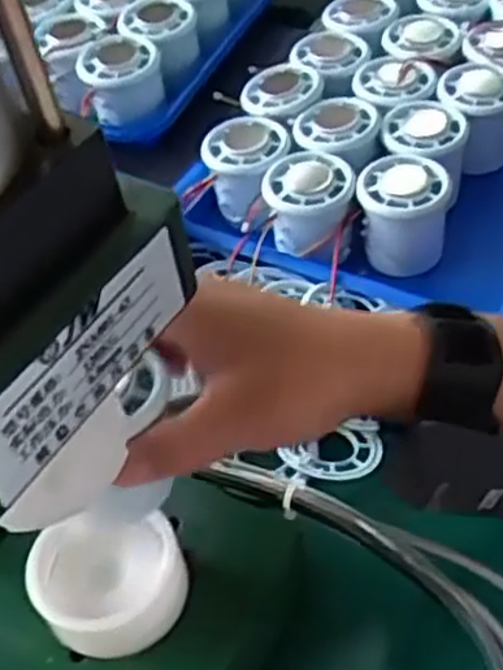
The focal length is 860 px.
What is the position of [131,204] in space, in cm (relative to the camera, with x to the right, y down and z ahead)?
(-3.1, -3.4, 23.2)

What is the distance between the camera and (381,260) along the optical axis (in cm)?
54.3

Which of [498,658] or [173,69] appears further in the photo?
[173,69]

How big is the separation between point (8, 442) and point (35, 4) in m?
0.567

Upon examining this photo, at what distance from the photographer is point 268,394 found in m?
0.315

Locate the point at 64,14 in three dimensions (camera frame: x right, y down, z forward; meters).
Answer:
(-0.139, -0.239, 0.669)

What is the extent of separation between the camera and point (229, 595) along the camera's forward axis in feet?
1.212

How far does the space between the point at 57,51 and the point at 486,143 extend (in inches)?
12.31

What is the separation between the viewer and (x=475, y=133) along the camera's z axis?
587 millimetres

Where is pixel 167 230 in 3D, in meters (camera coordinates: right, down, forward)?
(-0.022, -0.027, 0.231)

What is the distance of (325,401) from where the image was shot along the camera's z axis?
32.5cm

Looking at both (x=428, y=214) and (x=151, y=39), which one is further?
(x=151, y=39)

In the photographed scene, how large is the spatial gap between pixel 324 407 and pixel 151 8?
17.28 inches

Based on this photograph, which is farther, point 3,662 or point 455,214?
point 455,214

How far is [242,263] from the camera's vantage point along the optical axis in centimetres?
55.2

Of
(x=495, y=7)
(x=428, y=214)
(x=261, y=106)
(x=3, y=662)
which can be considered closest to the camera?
(x=3, y=662)

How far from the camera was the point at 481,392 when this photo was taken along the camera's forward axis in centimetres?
34.8

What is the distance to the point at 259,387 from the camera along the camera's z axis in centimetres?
31.4

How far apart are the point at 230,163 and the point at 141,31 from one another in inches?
5.86

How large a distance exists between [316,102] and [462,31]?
142 millimetres

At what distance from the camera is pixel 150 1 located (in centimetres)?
66.8

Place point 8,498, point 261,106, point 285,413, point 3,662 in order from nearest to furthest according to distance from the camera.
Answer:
point 8,498
point 285,413
point 3,662
point 261,106

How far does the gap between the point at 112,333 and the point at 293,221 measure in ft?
1.058
